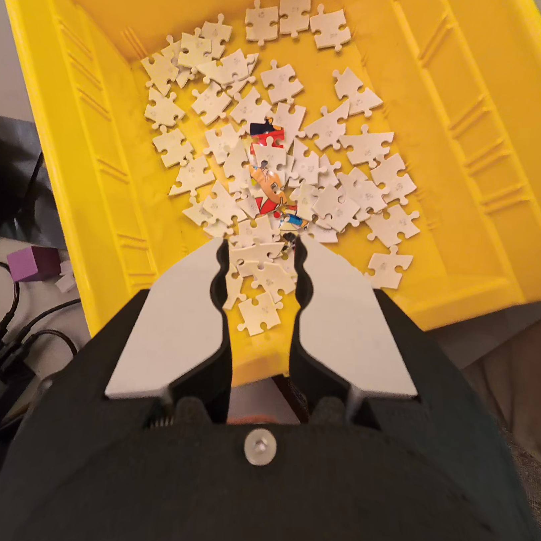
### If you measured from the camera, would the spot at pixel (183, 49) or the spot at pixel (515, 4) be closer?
spot at pixel (515, 4)

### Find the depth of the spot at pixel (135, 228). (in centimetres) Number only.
16.4

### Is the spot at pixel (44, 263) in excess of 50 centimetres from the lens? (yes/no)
no

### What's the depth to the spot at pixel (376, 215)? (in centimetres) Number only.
20.1

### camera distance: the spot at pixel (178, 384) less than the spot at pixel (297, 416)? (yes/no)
yes

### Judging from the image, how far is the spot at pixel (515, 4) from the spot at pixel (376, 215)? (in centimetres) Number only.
11.7

